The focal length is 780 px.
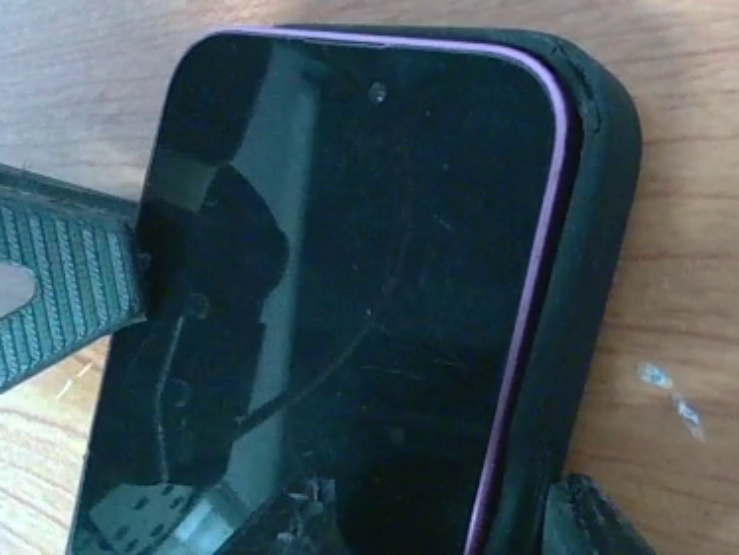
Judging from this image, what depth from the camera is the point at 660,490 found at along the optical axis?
0.297ft

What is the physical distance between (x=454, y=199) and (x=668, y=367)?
0.033m

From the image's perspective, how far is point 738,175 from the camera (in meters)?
0.087

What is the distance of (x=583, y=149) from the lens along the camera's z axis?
0.088 metres

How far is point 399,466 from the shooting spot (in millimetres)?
96

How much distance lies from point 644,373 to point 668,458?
0.010 m

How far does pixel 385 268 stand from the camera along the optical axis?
3.93 inches

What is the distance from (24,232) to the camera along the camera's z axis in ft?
0.383

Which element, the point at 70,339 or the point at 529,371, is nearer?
the point at 529,371

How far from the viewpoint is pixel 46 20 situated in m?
0.201

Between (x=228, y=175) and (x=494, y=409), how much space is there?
0.184ft

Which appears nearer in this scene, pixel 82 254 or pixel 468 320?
pixel 468 320

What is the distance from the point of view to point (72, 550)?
13.4 centimetres

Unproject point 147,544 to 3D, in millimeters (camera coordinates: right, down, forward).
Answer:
(-34, 41, 123)

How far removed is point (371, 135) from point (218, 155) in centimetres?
3.0

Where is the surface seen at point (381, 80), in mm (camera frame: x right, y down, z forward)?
(2, -26, 102)

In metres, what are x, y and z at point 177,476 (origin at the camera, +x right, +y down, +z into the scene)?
(-0.029, 0.030, 0.121)

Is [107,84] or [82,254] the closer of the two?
[82,254]

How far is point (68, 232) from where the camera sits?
11.7 centimetres

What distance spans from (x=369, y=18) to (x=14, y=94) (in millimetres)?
124

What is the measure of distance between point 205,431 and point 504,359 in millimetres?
51

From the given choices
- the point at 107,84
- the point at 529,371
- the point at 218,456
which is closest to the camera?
the point at 529,371

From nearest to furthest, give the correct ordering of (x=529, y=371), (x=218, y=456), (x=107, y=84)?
(x=529, y=371)
(x=218, y=456)
(x=107, y=84)
